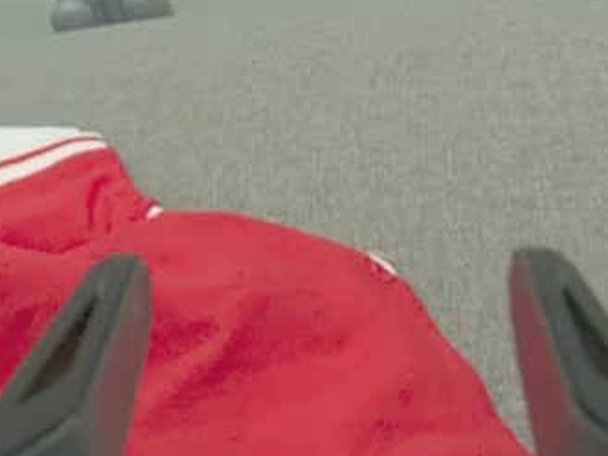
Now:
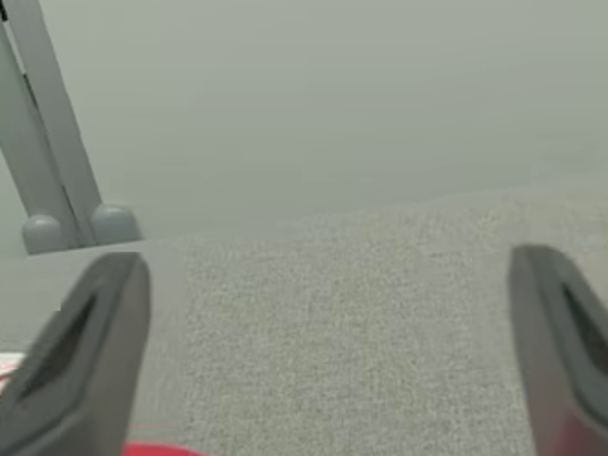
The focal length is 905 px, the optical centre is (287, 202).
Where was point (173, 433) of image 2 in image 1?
[229, 205]
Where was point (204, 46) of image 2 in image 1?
out of view
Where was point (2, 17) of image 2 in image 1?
out of view
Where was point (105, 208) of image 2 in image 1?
out of view
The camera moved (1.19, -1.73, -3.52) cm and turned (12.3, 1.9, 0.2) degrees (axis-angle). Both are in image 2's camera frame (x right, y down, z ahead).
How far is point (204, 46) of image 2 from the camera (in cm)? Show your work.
In image 1: out of view, so can't triangulate
Depth by eye: about 76.5 cm
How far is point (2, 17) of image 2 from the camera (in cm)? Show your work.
In image 1: out of view, so can't triangulate
Depth by eye: about 75.7 cm
